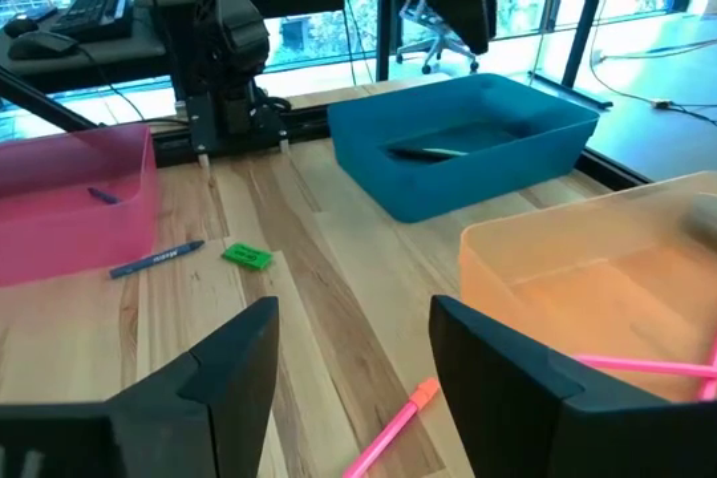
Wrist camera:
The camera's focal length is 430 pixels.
Tell me the along-axis distance from the gripper's tips to the pink pencil at pixel (424, 392). Report lengths in mm. Answer: 134mm
Figure out the distance from the fingertips to the green eraser. Report lengths in mm. Answer: 303mm
Need to know: does aligning with the pink pencil at pixel (424, 392) require a leftward move of the jaws? Reply YES or NO. Answer: NO
What's the forward offset of the pink stick at pixel (660, 365) from the fingertips along the tool axis? Report lengths in mm. Answer: 141mm
Would lining up on the pink stick at pixel (660, 365) mean heading right? Reply YES or NO. Answer: YES
